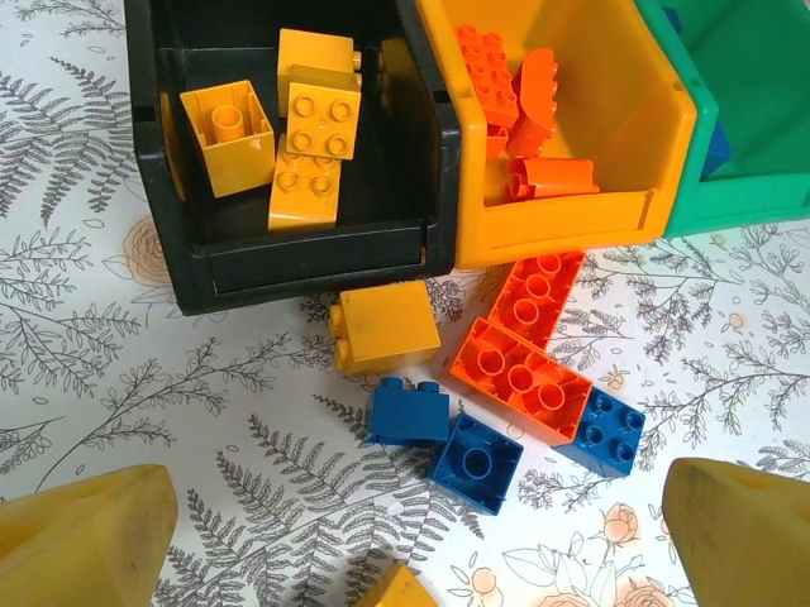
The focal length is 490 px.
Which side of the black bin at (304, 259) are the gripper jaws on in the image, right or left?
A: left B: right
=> B
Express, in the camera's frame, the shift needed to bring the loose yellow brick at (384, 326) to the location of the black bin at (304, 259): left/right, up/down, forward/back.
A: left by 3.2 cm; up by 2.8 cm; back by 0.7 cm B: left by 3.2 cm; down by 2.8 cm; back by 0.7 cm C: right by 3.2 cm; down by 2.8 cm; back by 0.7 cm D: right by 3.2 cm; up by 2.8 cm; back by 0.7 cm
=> A
